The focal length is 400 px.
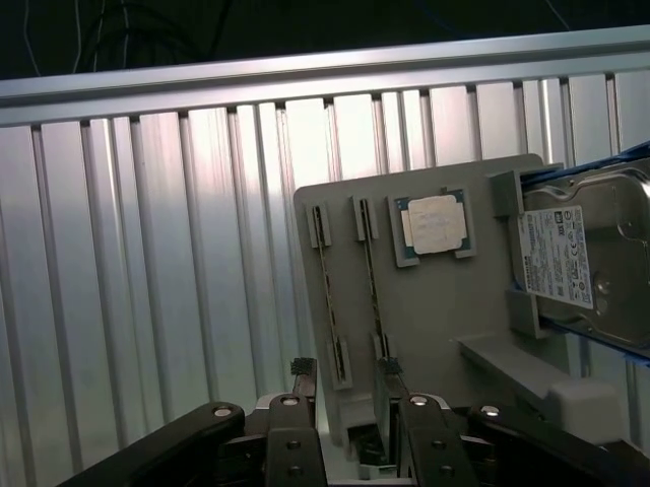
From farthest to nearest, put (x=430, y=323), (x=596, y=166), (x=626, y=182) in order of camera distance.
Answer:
(x=430, y=323) > (x=596, y=166) > (x=626, y=182)

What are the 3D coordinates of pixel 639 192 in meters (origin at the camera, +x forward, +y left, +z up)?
(0.189, -0.151, 0.027)

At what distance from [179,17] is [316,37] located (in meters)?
0.403

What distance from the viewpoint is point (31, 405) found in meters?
0.327

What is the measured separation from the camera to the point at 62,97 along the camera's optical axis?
0.323 metres

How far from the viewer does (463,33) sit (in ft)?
3.766

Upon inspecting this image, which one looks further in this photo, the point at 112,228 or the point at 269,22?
the point at 269,22

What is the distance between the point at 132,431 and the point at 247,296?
14.8cm

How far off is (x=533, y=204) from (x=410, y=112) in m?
0.123

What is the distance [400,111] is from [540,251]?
0.155 m

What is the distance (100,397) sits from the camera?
32.8cm

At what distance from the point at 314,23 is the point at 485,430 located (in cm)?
123.5

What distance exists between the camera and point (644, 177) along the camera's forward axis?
18.8cm

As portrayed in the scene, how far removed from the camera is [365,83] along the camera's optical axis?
32.9 centimetres

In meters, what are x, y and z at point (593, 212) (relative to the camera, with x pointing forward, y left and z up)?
(0.220, -0.150, 0.020)

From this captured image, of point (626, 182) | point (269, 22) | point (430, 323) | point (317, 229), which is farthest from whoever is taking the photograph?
point (269, 22)

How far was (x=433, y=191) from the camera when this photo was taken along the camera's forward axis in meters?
0.322

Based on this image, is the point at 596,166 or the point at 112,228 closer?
the point at 596,166

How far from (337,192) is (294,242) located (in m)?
0.055

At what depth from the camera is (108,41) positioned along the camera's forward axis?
1160mm

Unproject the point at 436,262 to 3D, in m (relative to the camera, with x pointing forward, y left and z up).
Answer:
(0.324, -0.091, -0.011)

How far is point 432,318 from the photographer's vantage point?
325 millimetres

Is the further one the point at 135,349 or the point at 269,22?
the point at 269,22
